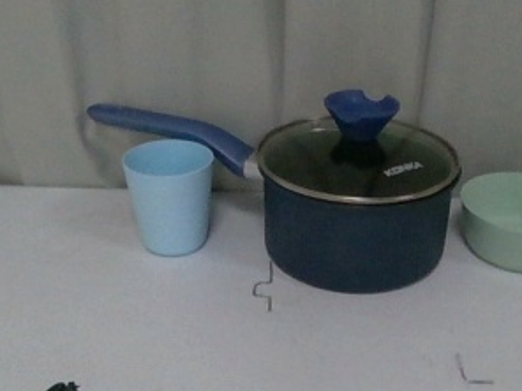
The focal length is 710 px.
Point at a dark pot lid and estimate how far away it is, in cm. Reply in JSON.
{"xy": [305, 157], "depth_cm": 57.7}
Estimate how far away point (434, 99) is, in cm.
64.5
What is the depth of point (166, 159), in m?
0.64
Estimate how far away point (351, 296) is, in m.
0.58
